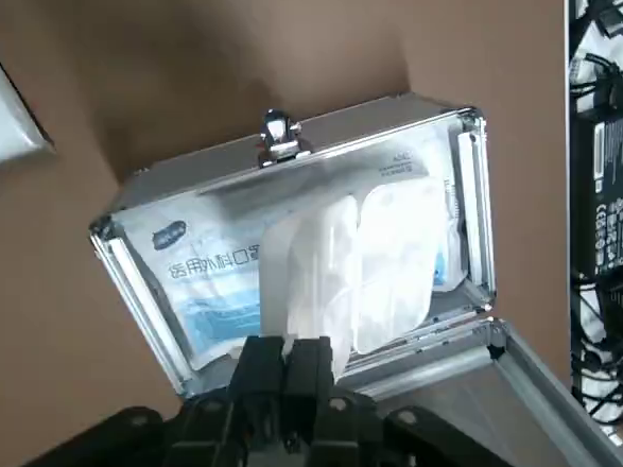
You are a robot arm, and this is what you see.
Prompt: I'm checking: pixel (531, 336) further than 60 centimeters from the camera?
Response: No.

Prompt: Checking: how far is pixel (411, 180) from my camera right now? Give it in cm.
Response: 27.3

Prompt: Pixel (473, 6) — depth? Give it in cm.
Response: 33.5

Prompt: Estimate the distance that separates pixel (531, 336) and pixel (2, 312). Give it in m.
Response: 0.574

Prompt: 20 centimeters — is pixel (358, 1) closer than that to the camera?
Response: No.

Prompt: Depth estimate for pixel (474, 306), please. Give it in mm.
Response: 315

